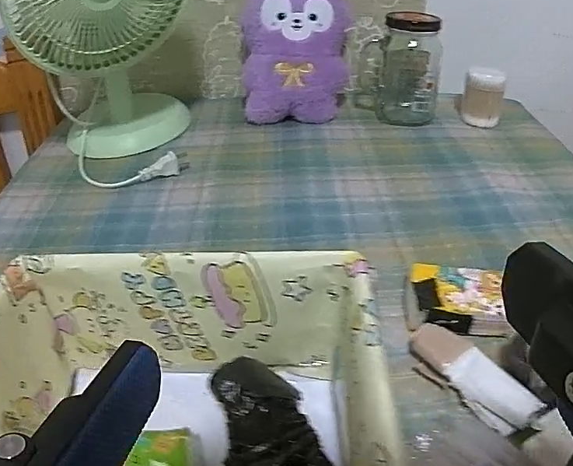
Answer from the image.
1. Which of these two is further from the camera: the yellow box seen at column 164, row 311, the surface at column 463, row 124?
The surface at column 463, row 124
2. Which is closer to where the photo was taken from, the surface at column 89, row 419 or the surface at column 226, row 441?
The surface at column 89, row 419
3. depth from camera for the surface at column 25, row 103
(in centimetres) Roughly is fine. Say it as you would aloud.
Sixty-six centimetres
4. Work out how far the surface at column 226, row 441 is from the yellow box seen at column 164, row 311. (in centimetres) Roughly is fine. Say it as you would aloud.
Eight centimetres
5. What's the distance between the surface at column 89, row 419 and the surface at column 172, row 257 in centimetres? Roughly is fine. Say it as you would aloud.
Sixteen centimetres
6. Is the surface at column 61, row 81 further away from the camera than the surface at column 172, row 257?
Yes
7. Tell me how far into the scene the surface at column 473, row 374 sits, measured from the camera. (in centimetres) Roughly is fine. Say it as you would aloud.
Twenty-eight centimetres
